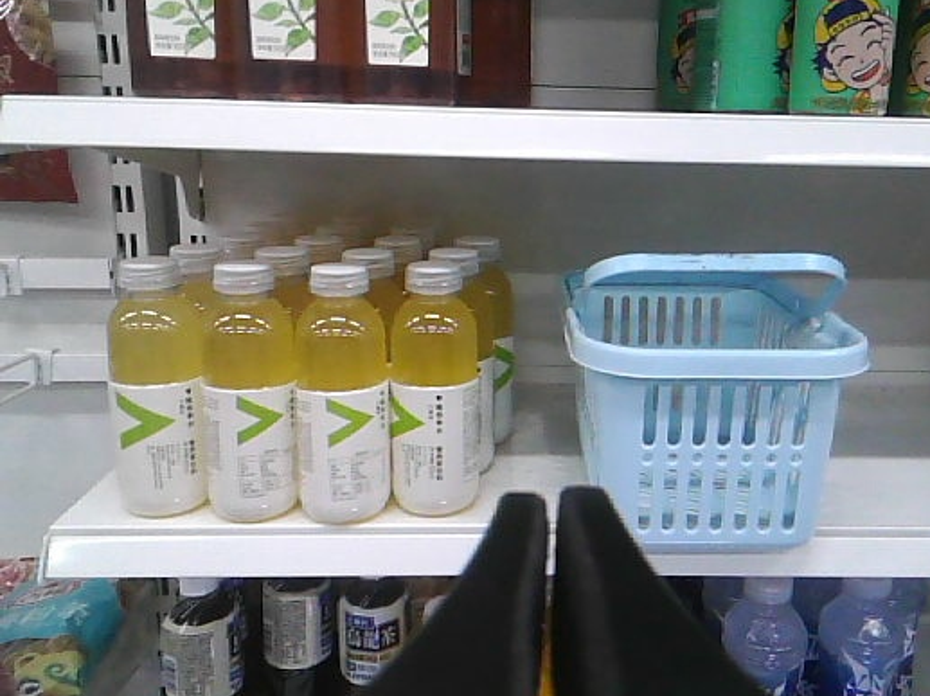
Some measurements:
Estimate how much forward motion is left before the fingertips come level with the light blue basket located at (713, 364). Use cm.
Answer: 40.2cm.
left or right of the gripper, the light blue basket located at (713, 364)?
Answer: Right.
